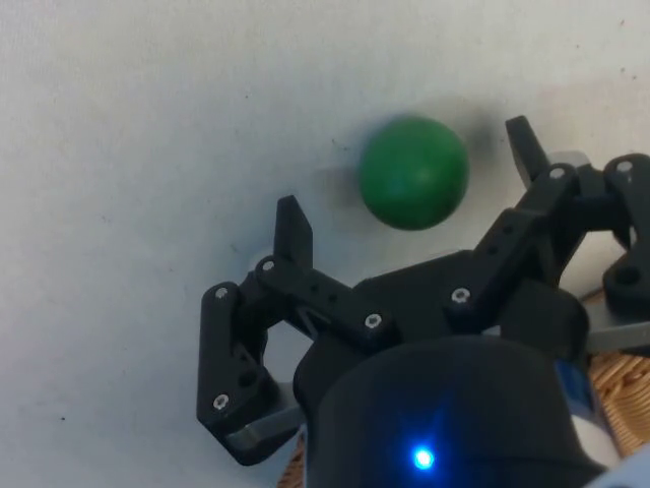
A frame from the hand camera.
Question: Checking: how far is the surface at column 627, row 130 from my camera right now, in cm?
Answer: Approximately 25.1 centimetres.

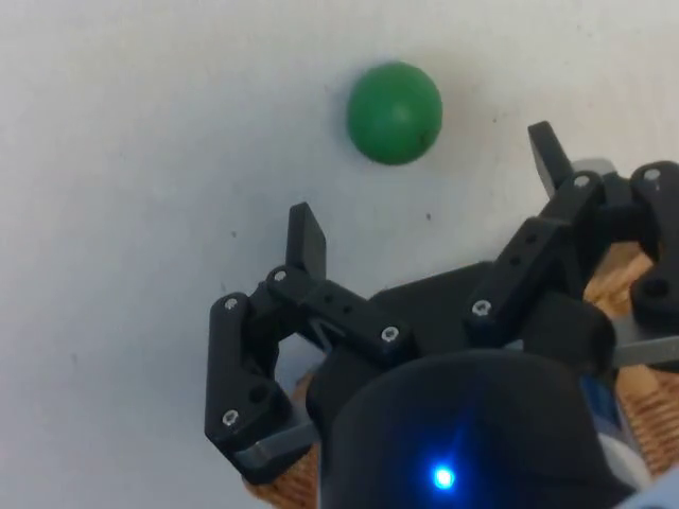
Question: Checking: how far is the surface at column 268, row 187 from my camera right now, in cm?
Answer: Approximately 32.9 centimetres.

